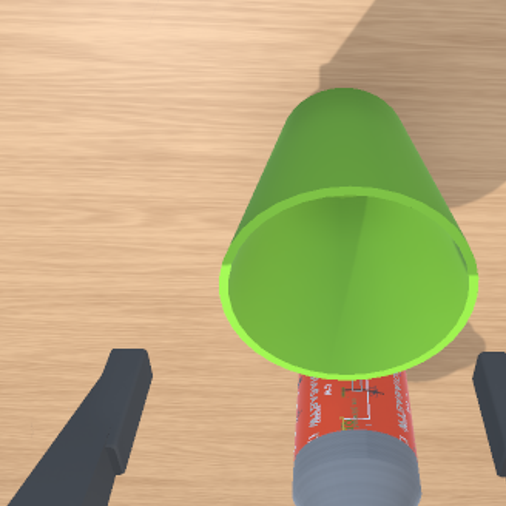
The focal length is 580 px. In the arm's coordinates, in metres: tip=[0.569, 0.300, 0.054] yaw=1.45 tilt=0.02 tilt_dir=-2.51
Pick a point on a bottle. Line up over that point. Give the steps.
Bottle: at (355, 469)
Where the gripper would land: (320, 126)
Error right in the image ≈ 0.018 m
Error up in the image ≈ -0.113 m
Image right, in the arm's axes = (cos(yaw), sin(yaw)) = (cos(1.45), sin(1.45)) = (0.121, 0.993)
Image up, in the arm's axes = (-sin(yaw), cos(yaw)) = (-0.993, 0.121)
Move = error right × image right + error up × image up = 0.018 × (0.121, 0.993) + (-0.113) × (-0.993, 0.121) = (0.114, 0.004) m
Target = tip + move = (0.569, 0.300) + (0.114, 0.004) = (0.683, 0.304) m
Length of the move = √(0.114² + 0.004²) = 0.114 m
Lined up before the move (within 0.02 m)? 0.114 ≥ 0.02, so no
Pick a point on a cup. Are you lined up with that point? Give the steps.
Cup: at (347, 252)
Where the gripper would land: (320, 126)
Error right in the image ≈ 0.013 m
Error up in the image ≈ -0.043 m
Image right, in the arm's axes = (cos(yaw), sin(yaw)) = (cos(1.45), sin(1.45)) = (0.121, 0.993)
Image up, in the arm's axes = (-sin(yaw), cos(yaw)) = (-0.993, 0.121)
Move = error right × image right + error up × image up = 0.013 × (0.121, 0.993) + (-0.043) × (-0.993, 0.121) = (0.044, 0.008) m
Target = tip + move = (0.569, 0.300) + (0.044, 0.008) = (0.613, 0.308) m
Length of the move = √(0.044² + 0.008²) = 0.045 m
Lined up (within 0.02 m)? 0.045 ≥ 0.02, so no
